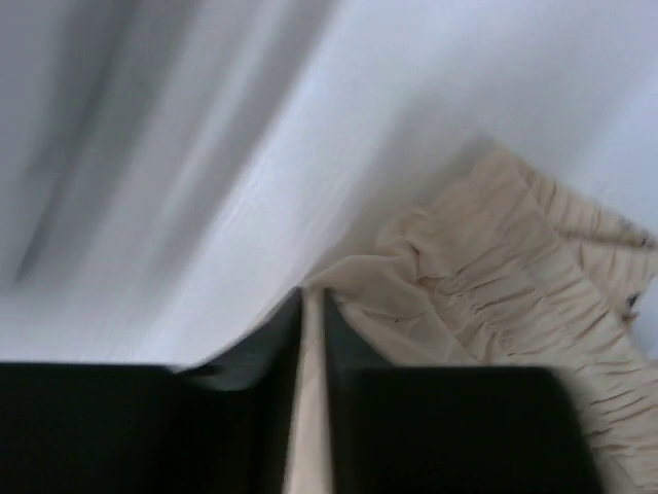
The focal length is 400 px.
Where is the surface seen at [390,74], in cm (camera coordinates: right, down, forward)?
(2.5, -7.2, 16.2)

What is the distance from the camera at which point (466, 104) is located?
164 mm

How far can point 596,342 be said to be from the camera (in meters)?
0.186

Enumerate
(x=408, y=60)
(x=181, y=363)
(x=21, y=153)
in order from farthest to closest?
(x=181, y=363) > (x=21, y=153) > (x=408, y=60)

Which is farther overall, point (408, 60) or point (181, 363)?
point (181, 363)

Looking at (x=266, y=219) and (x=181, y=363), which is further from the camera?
(x=181, y=363)

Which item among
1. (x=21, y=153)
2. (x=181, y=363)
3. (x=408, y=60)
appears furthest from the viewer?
(x=181, y=363)

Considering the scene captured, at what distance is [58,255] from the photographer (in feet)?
0.658

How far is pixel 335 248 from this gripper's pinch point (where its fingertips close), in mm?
46

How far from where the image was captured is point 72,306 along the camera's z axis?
0.693ft

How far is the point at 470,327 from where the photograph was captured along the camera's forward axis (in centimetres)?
18.0

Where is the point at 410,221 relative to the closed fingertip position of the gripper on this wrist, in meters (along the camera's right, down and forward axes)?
(0.041, -0.030, 0.020)

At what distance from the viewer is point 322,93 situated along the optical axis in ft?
0.544

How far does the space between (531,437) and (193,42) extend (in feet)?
0.586

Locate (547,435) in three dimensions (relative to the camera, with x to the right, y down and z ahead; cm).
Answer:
(1.7, 1.4, 3.0)

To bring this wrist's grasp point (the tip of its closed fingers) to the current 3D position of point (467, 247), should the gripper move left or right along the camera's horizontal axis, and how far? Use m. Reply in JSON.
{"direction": "right", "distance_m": 0.064}

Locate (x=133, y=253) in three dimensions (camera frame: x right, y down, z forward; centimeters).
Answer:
(-9.7, 0.0, 19.8)

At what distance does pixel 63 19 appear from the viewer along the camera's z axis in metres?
0.159

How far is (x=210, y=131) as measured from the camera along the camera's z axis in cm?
17.4

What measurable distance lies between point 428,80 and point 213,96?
3.51 inches

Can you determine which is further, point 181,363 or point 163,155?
point 181,363

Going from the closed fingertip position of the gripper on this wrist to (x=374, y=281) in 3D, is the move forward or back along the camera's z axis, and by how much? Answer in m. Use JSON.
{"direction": "forward", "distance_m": 0.024}

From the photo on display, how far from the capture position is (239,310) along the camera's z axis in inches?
8.09

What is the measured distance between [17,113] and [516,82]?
8.34 inches

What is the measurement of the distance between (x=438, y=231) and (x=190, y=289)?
0.406 feet

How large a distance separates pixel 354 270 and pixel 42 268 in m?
0.160

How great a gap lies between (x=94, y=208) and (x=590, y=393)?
0.209m
